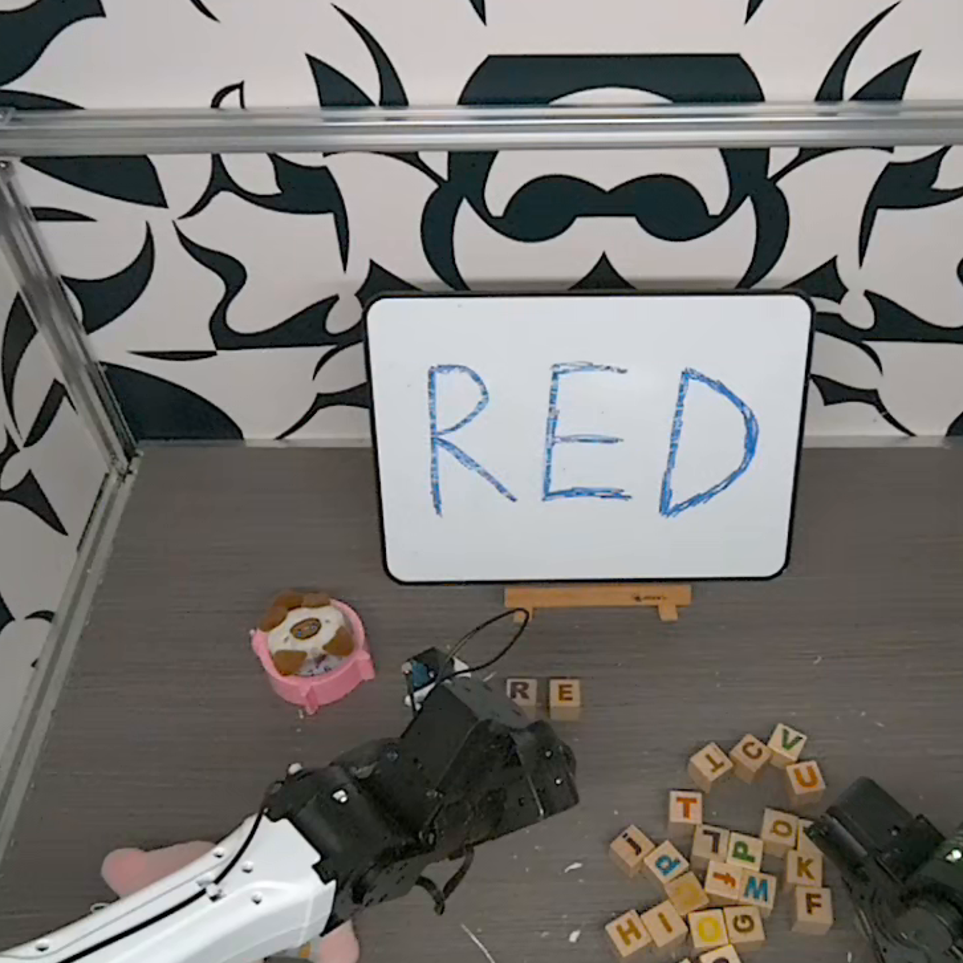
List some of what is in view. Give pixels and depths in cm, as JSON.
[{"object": "wooden block letter J", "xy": [634, 845], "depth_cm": 88.6}, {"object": "wooden block letter C", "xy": [751, 755], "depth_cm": 93.8}, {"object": "wooden block letter V", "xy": [785, 746], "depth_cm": 94.8}, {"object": "wooden block letter H", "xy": [628, 930], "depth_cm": 84.0}, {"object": "wooden block letter I", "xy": [665, 925], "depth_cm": 84.2}, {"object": "white dry-erase board", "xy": [516, 435], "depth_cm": 97.1}]
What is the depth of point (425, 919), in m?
0.871
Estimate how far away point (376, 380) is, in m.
0.944
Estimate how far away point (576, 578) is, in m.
1.037
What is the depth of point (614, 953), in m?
0.843
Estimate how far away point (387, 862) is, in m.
0.572
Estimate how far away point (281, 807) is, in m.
0.569
